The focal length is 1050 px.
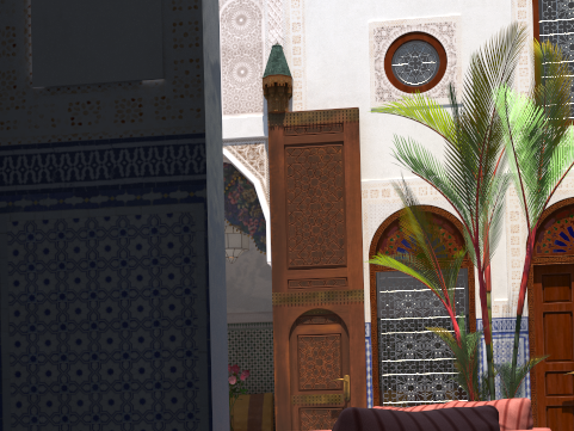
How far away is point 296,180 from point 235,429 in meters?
2.74

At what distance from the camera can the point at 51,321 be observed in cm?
197

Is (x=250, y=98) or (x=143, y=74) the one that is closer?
(x=143, y=74)

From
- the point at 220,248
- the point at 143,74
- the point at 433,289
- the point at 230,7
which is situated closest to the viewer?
the point at 220,248

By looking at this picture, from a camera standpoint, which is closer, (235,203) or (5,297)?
(5,297)

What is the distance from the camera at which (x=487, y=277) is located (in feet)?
19.1

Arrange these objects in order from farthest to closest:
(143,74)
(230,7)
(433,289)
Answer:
(230,7) > (433,289) > (143,74)

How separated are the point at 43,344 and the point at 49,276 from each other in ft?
0.42

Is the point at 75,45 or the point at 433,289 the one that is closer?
the point at 75,45

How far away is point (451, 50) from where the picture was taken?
22.0 feet

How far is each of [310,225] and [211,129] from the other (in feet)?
15.5

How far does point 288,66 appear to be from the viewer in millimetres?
6813

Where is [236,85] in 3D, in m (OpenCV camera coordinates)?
(-0.32, -0.81, 6.88)

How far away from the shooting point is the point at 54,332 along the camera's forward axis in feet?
6.45

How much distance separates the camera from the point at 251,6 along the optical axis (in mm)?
6956

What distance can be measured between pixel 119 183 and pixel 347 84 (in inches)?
193

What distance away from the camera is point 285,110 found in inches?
265

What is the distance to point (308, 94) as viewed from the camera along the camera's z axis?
681 cm

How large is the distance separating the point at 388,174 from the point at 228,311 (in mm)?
2805

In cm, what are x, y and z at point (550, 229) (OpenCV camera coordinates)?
(161, 9, 646)

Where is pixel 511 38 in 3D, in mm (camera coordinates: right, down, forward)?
(1194, -924, 5786)

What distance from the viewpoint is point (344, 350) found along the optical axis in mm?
6433

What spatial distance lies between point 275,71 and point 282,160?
553 millimetres
